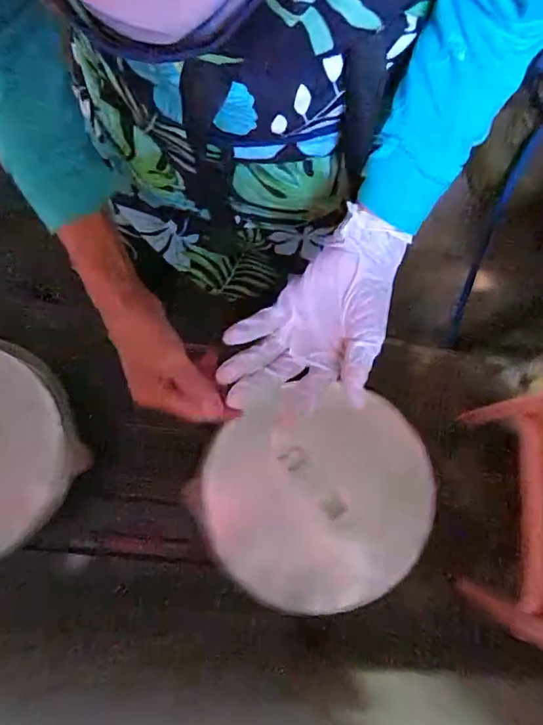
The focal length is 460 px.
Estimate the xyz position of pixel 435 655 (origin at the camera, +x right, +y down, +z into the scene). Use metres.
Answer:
(0.235, 0.420, 0.665)

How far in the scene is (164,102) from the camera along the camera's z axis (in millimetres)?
366

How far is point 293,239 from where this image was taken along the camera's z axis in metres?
0.588

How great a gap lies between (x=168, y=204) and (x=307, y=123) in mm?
229

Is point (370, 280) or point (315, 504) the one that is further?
point (315, 504)

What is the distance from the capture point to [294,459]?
534 mm

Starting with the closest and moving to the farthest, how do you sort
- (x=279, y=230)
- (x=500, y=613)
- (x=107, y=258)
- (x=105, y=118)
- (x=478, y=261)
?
(x=107, y=258), (x=105, y=118), (x=279, y=230), (x=500, y=613), (x=478, y=261)

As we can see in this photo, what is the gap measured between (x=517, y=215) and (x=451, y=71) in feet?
2.752

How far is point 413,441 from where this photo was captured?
20.51 inches

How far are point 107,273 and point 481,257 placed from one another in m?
1.016

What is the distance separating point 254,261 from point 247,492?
1.060 feet

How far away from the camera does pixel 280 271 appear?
67.6 cm

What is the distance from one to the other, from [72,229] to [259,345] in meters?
0.170

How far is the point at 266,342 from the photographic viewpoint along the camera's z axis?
39.6 cm

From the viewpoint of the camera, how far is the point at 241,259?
0.667 meters

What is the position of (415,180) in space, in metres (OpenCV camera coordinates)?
(0.111, -0.140, 0.355)

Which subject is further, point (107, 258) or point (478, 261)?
point (478, 261)

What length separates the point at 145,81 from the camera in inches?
14.09

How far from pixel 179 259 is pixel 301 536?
0.409 metres

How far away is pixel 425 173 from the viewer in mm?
353

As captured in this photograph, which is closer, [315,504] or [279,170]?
[279,170]

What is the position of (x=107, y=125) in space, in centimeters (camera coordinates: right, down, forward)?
(-16.0, -23.2, 45.2)

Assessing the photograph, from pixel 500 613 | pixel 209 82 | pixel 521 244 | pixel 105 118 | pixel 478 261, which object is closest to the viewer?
pixel 209 82
